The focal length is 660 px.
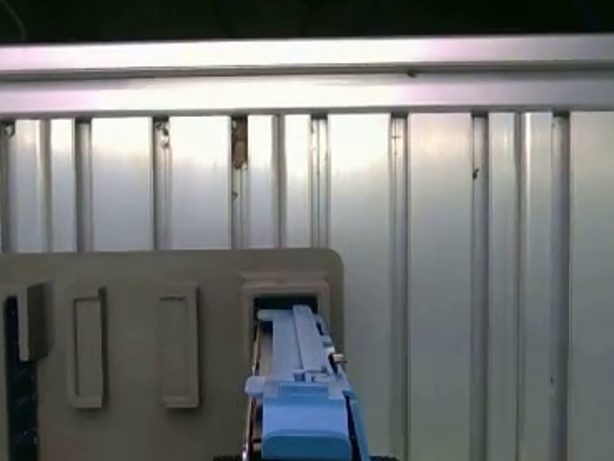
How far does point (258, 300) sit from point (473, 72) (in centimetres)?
15.6

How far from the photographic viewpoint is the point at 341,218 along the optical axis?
1.089 feet

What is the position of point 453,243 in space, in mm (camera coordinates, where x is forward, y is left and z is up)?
(334, -72, -7)

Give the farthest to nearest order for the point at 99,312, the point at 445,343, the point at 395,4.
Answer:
the point at 395,4 → the point at 445,343 → the point at 99,312

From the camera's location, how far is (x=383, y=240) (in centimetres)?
33.3

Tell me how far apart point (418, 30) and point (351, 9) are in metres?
0.12

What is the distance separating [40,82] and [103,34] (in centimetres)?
89.9

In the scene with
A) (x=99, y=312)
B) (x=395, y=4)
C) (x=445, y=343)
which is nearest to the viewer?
(x=99, y=312)

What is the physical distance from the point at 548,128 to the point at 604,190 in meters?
0.04

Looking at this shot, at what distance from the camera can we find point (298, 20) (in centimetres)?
115.6

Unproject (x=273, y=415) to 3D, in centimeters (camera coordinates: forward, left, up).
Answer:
(13.5, 0.7, -3.8)

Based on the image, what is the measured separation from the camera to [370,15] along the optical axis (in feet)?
3.80

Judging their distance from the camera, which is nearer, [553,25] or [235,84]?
[235,84]

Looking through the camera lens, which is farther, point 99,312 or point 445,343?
point 445,343

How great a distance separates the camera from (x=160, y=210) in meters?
0.33

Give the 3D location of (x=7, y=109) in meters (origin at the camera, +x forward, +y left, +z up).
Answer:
(0.326, 0.153, 0.062)

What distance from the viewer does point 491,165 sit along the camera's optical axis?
33.4 centimetres

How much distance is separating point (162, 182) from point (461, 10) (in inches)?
37.94

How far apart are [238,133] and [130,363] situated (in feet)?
0.42

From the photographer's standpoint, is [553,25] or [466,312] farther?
[553,25]

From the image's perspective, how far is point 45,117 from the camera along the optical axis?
1.075ft

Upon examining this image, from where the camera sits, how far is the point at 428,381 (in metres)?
0.34

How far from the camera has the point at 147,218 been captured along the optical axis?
1.078ft
